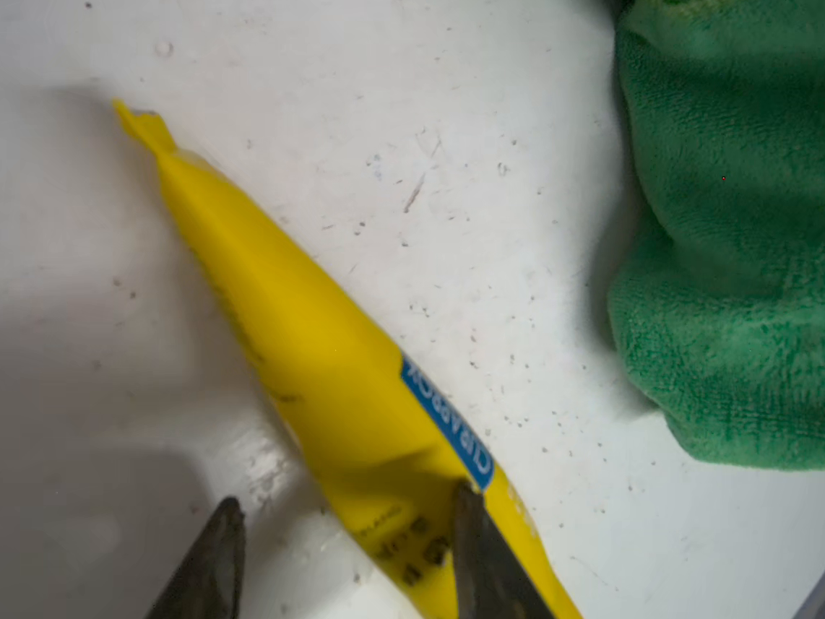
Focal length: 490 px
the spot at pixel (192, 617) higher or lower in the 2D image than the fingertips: lower
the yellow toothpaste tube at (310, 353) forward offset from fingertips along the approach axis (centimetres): 0.8
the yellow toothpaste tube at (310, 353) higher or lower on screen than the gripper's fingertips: higher
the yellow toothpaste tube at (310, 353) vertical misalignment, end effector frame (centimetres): up 3.0
